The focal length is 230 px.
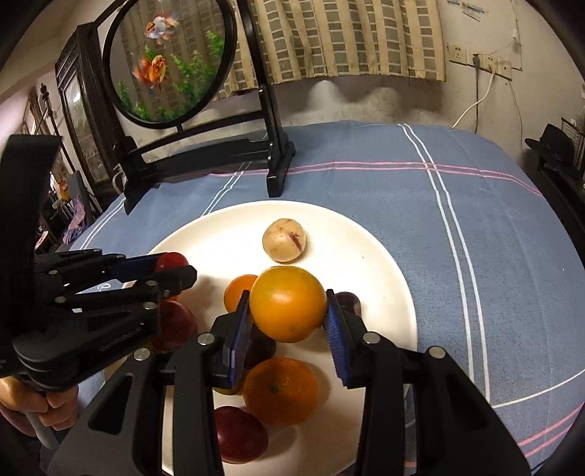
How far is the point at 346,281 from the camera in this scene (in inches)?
6.76

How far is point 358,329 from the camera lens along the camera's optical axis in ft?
0.28

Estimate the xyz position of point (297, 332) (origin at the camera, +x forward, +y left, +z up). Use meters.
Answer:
(0.094, -0.003, -0.042)

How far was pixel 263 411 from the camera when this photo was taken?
94 mm

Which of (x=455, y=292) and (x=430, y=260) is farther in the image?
(x=430, y=260)

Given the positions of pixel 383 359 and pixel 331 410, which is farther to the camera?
pixel 331 410

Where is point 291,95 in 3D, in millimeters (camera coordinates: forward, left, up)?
(817, -6, 609)

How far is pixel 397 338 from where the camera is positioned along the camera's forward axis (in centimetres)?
11.6

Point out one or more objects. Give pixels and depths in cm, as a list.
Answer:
- round yellow-orange fruit (288,303): 9.3 cm

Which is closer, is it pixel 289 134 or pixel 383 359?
pixel 383 359

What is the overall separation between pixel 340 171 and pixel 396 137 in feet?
0.50

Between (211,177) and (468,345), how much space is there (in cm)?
42.8

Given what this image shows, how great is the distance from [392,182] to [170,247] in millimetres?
268

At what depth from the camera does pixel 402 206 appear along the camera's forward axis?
0.22 meters

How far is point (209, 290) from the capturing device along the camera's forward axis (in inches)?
7.80

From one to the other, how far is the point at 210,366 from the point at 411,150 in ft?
1.20

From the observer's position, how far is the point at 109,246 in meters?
0.31

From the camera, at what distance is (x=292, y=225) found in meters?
0.20
